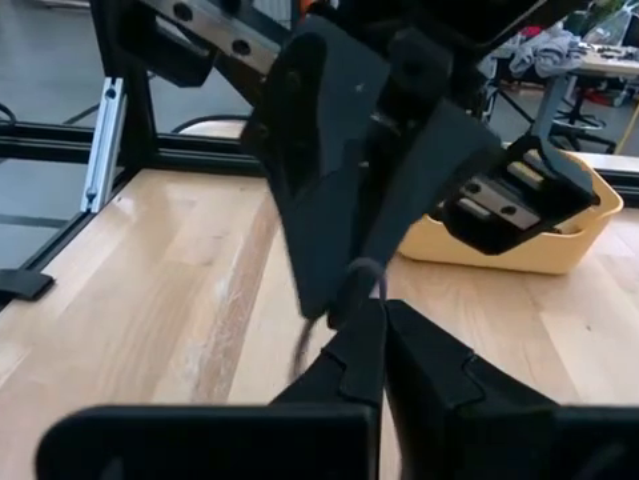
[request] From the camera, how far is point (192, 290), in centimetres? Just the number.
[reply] 35.6
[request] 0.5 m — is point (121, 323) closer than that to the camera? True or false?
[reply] True
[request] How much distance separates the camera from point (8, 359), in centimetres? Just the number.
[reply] 29.0
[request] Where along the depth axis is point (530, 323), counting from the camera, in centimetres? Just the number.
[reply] 34.0
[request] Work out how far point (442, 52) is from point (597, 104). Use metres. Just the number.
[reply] 4.264
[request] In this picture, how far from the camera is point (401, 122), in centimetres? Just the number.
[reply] 15.5
